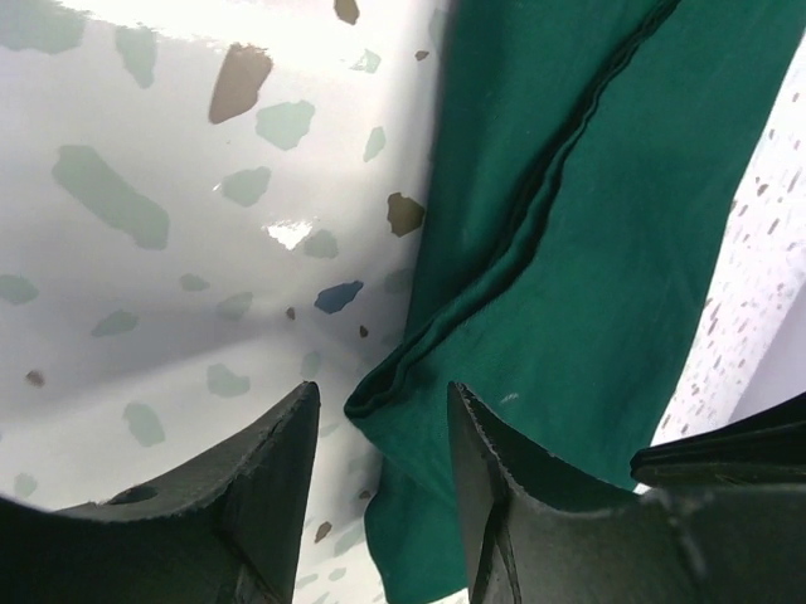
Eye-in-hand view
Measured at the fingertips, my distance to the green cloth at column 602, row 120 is 13.9 centimeters.
